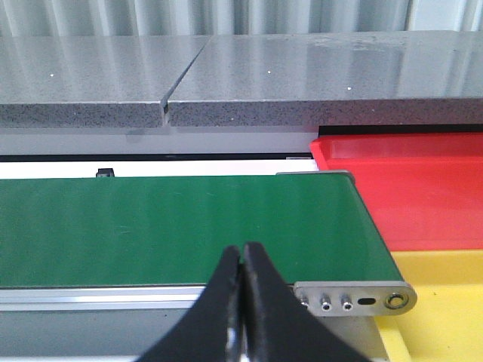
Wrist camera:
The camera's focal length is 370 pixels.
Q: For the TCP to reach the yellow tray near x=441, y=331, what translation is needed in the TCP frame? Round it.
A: About 15 cm right, 15 cm down and 13 cm forward.
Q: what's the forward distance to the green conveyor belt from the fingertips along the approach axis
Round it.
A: Looks like 17 cm.
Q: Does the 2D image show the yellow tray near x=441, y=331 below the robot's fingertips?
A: Yes.
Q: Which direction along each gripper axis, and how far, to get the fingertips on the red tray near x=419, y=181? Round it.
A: The TCP reaches the red tray near x=419, y=181 after a tool-frame translation of 23 cm right, 11 cm down and 36 cm forward.
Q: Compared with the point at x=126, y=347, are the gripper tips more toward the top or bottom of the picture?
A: The gripper tips are nearer the top of the picture than the point at x=126, y=347.
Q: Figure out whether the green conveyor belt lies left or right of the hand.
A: Left.
